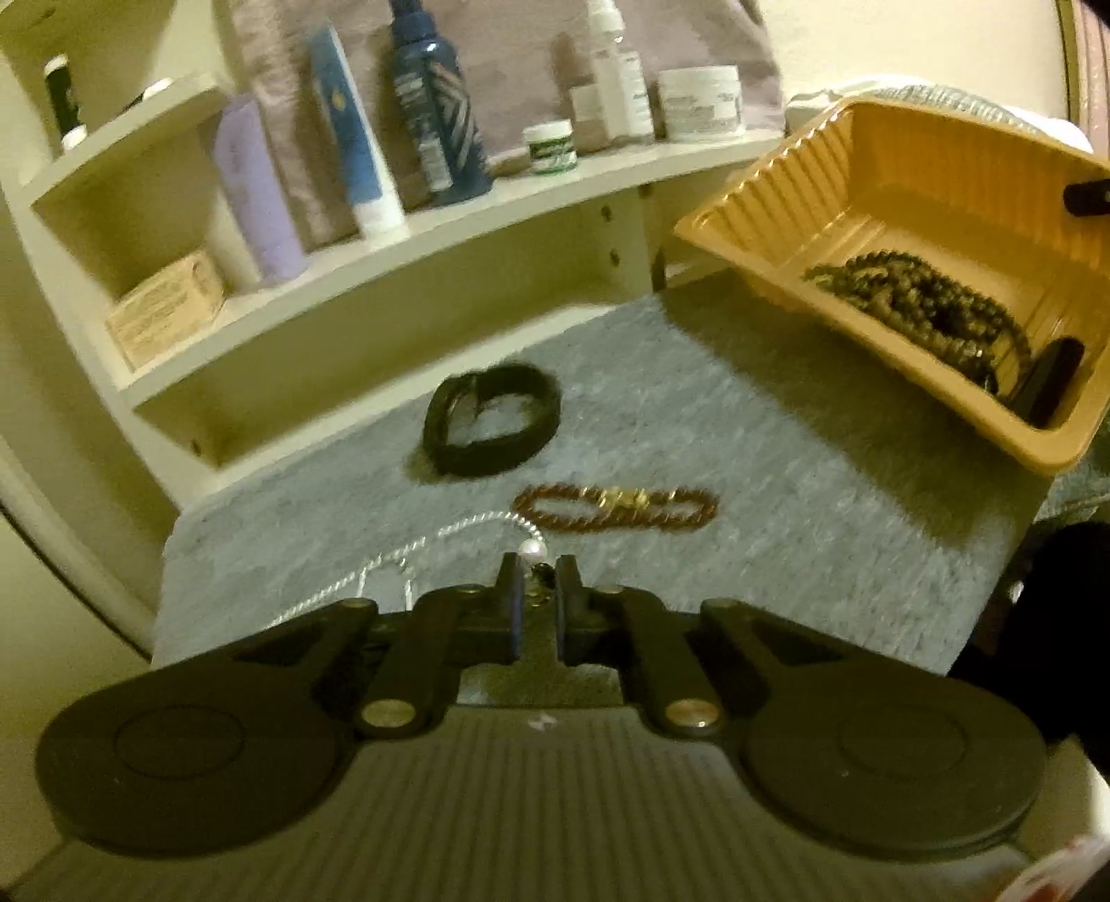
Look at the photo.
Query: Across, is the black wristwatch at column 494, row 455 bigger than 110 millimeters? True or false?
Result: False.
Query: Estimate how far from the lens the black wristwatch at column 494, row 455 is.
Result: 229 millimeters.
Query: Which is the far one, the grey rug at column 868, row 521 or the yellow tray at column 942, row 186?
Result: The yellow tray.
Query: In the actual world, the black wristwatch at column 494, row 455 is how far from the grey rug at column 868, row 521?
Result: 159 millimeters.
